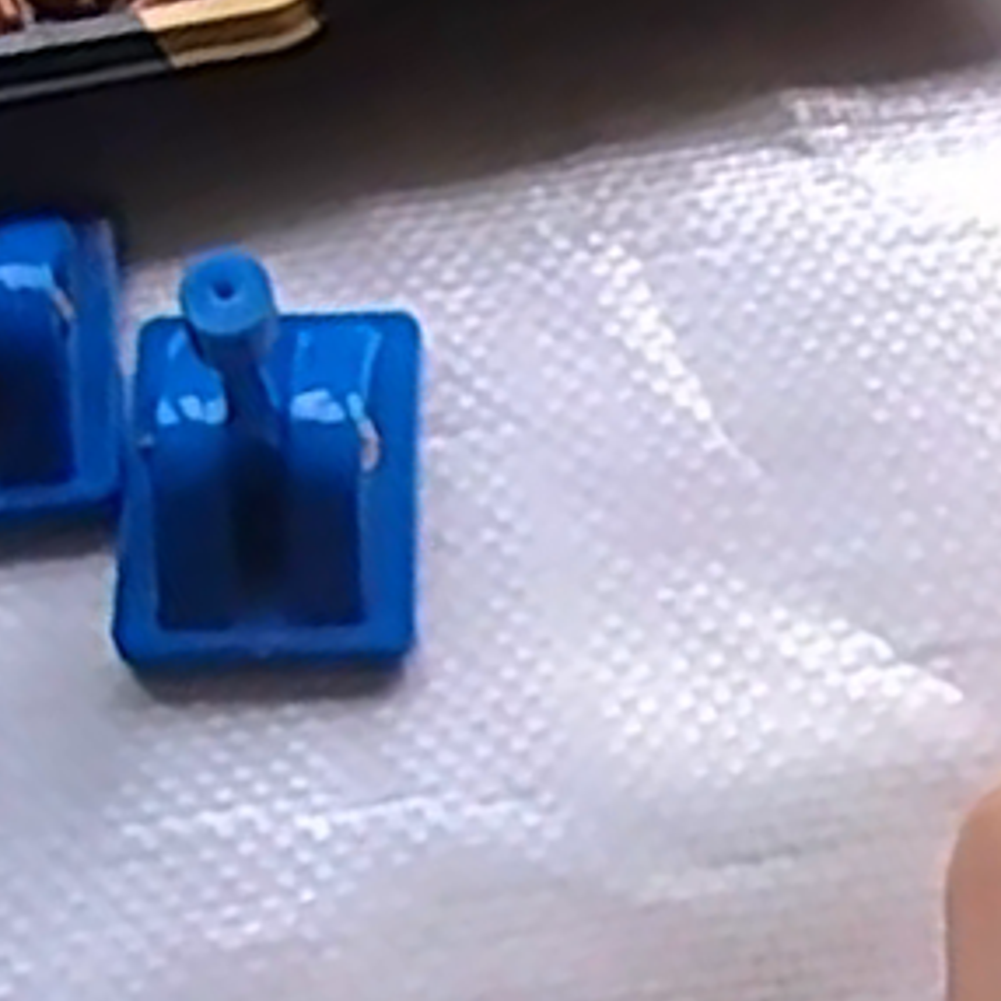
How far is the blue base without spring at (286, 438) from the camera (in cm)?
27.2
